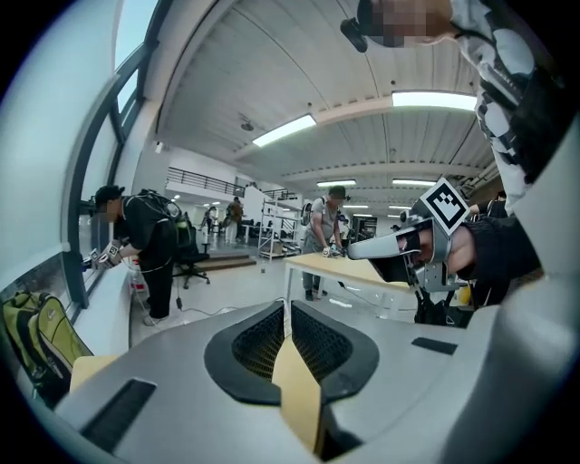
further back: pixel (x=322, y=263) or pixel (x=267, y=249) ... pixel (x=267, y=249)
pixel (x=199, y=314) depth from viewpoint ... 1.23 metres
pixel (x=267, y=176) / pixel (x=322, y=263) distance ... 3.83 metres
pixel (x=267, y=258) z-depth ... 4.18 metres
